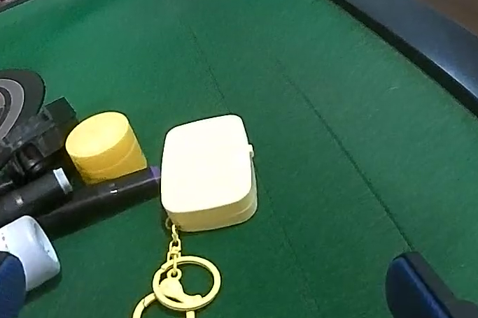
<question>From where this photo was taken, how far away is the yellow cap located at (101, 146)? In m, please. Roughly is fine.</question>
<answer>About 0.22m.</answer>
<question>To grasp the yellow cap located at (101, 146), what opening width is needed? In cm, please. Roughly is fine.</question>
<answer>About 4cm.</answer>
